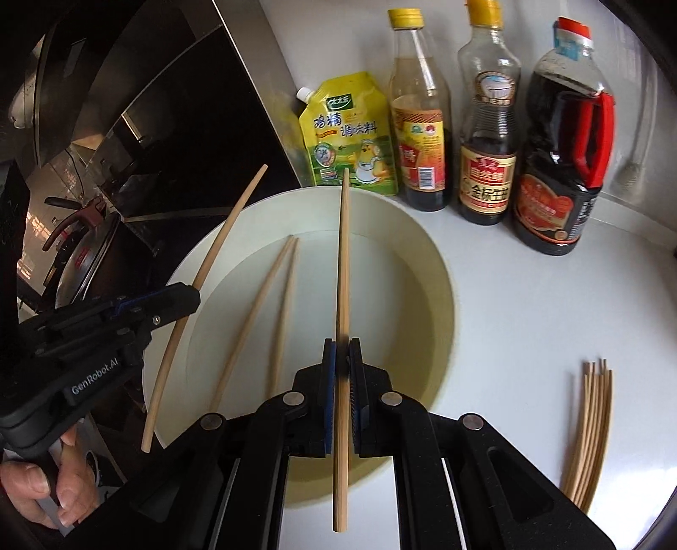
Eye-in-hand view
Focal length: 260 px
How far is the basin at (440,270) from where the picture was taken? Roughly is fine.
Approx. 7 inches
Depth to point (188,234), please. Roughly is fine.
Approx. 18 inches
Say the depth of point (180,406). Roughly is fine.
Approx. 8 inches
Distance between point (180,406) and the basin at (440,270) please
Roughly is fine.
Approx. 11 inches
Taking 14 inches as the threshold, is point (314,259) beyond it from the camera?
No
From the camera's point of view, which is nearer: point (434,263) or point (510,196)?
Point (434,263)
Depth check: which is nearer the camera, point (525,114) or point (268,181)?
Point (525,114)
